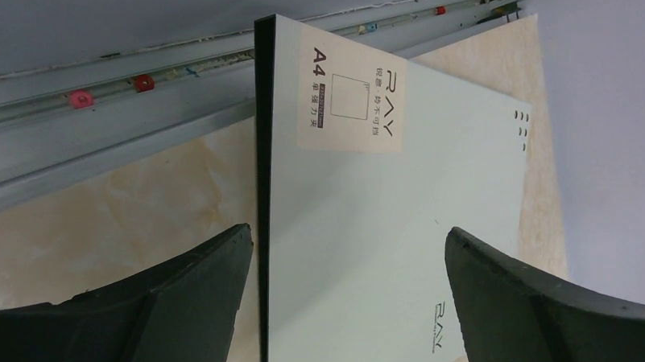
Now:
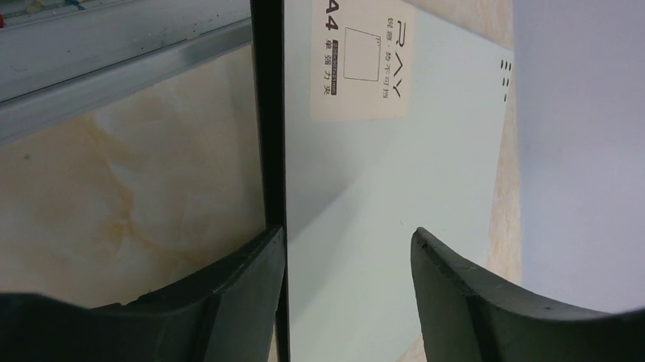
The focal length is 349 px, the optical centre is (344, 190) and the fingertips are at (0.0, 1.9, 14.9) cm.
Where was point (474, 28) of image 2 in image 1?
[501, 86]
